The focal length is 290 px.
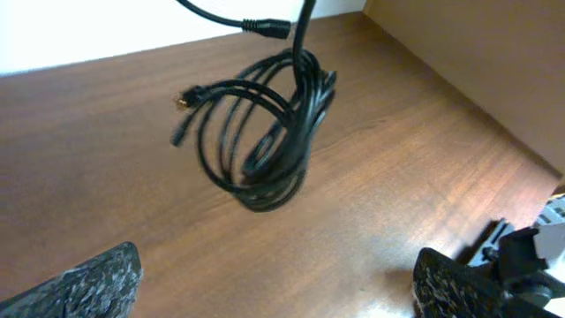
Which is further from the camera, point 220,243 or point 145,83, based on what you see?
point 145,83

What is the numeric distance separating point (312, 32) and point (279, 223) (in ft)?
2.071

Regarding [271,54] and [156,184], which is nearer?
[156,184]

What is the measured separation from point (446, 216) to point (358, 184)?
19.8 cm

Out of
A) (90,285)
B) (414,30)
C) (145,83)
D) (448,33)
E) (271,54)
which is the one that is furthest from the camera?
(414,30)

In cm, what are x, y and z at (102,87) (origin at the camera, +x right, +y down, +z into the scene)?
(-34.8, -14.0, 54.9)

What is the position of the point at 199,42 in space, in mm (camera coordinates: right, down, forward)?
(-204, -286, 700)

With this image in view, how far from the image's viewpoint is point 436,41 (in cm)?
90.4

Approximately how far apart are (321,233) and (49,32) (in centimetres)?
59.6

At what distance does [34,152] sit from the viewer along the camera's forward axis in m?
0.444

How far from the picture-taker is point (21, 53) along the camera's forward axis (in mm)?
501

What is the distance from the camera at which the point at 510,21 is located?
0.751 meters

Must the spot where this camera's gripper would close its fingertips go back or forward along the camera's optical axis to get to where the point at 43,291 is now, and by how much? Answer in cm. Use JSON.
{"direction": "back", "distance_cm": 3.3}

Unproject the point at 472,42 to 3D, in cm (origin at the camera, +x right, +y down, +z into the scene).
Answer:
(55.6, -34.2, 83.1)

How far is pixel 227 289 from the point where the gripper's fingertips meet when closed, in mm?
353

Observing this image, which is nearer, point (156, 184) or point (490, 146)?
point (156, 184)

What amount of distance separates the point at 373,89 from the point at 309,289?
55.8 centimetres

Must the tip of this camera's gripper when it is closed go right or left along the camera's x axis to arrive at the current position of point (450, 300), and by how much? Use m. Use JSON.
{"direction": "right", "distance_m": 0.048}

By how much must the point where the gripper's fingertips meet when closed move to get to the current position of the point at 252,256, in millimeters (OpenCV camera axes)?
(-46, 116, 346)

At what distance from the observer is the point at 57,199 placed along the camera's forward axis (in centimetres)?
41.4

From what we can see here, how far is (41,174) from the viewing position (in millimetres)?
428

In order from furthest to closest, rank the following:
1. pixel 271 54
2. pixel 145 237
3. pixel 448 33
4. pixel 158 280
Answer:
pixel 448 33
pixel 271 54
pixel 145 237
pixel 158 280

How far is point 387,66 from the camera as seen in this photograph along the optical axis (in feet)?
2.853

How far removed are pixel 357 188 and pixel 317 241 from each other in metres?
0.148

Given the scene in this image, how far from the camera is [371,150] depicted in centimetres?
64.1

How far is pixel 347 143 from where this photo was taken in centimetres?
63.3

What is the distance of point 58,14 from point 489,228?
0.926 m
